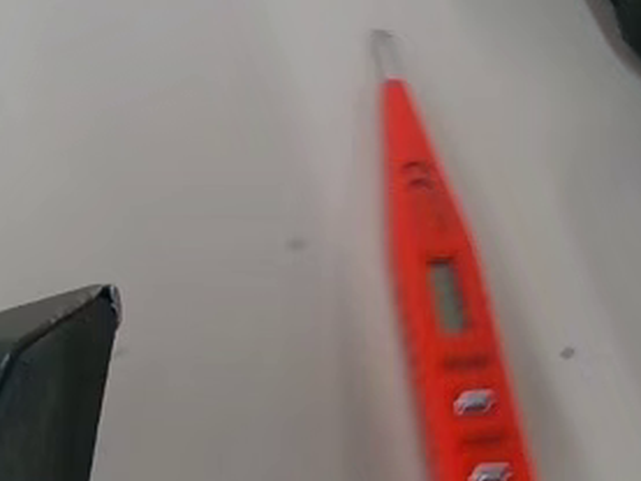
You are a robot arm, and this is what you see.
what is distance of the spot at pixel 19,389 to the camera
7.5 centimetres
what is distance of the spot at pixel 512,45 to the camera
22.0 centimetres
what is distance of the slim orange screwdriver located at 452,320 to the camera
17.2 centimetres
what is distance of the spot at pixel 563,174 to the camera
19.9 centimetres
